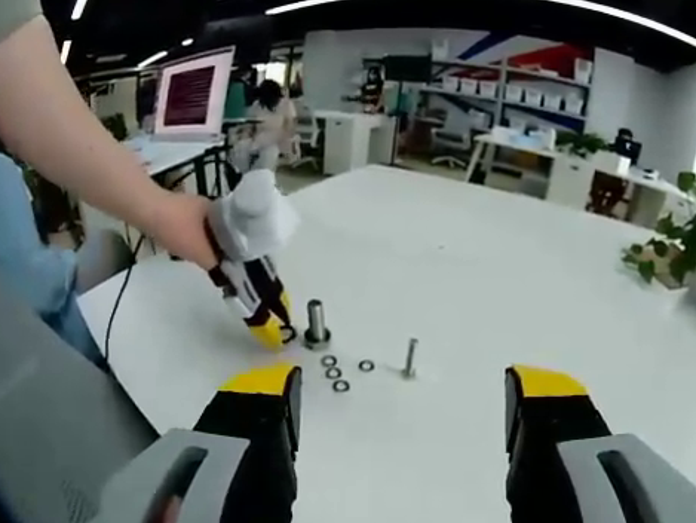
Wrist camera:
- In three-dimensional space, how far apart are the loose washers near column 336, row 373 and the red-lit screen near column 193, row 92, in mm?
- Approx. 776 mm
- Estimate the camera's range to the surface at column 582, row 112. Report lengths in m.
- Approx. 3.388 m
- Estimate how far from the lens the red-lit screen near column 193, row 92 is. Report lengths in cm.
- Approx. 68.4 cm
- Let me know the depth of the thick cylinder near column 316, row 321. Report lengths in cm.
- Approx. 37.3 cm
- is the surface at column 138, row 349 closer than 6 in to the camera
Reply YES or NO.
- NO
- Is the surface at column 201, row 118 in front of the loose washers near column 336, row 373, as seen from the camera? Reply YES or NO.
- NO
